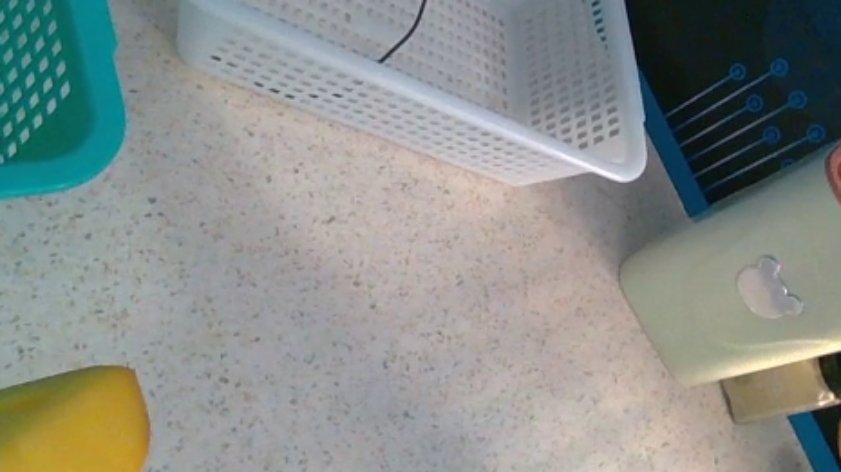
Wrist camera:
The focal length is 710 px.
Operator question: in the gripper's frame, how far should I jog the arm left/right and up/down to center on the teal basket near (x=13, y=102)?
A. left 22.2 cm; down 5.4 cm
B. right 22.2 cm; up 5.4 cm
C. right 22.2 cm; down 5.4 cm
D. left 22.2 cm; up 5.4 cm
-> A
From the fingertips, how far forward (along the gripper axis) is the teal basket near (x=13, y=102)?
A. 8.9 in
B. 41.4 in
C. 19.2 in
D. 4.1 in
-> A
